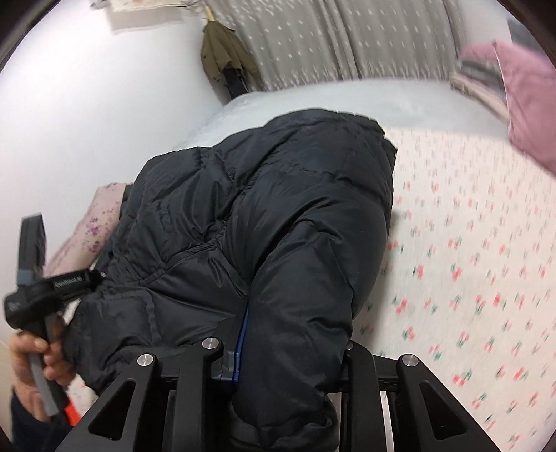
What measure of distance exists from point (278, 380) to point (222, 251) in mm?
101

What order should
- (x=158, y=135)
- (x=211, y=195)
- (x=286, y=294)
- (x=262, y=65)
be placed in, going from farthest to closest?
(x=262, y=65) → (x=158, y=135) → (x=211, y=195) → (x=286, y=294)

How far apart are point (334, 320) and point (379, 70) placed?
9.281 feet

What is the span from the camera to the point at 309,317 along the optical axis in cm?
7.1

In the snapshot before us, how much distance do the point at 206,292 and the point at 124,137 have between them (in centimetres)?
169.6

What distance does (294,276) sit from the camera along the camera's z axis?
0.084 meters

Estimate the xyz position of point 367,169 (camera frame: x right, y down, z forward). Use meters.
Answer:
(0.056, -0.037, 0.127)

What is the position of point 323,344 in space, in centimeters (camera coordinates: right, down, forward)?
(1.6, 4.0, 6.5)

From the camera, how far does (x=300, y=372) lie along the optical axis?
0.058 m

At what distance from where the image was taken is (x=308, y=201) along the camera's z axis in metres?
0.109

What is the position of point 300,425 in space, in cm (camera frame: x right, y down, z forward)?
(0.8, 6.5, 4.9)

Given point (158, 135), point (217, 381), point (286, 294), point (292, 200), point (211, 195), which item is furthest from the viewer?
point (158, 135)

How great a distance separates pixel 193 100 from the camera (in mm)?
1837

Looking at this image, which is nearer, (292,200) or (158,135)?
(292,200)

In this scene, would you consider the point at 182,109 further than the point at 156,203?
Yes

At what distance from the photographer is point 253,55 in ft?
6.589

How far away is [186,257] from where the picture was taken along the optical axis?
6.01 inches

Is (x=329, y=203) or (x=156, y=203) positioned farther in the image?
(x=156, y=203)

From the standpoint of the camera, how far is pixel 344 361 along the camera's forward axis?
67 millimetres

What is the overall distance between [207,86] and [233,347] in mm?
2624

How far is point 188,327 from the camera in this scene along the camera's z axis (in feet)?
0.416

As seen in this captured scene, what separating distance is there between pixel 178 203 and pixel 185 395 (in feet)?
0.527

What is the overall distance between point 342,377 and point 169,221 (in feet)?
0.561
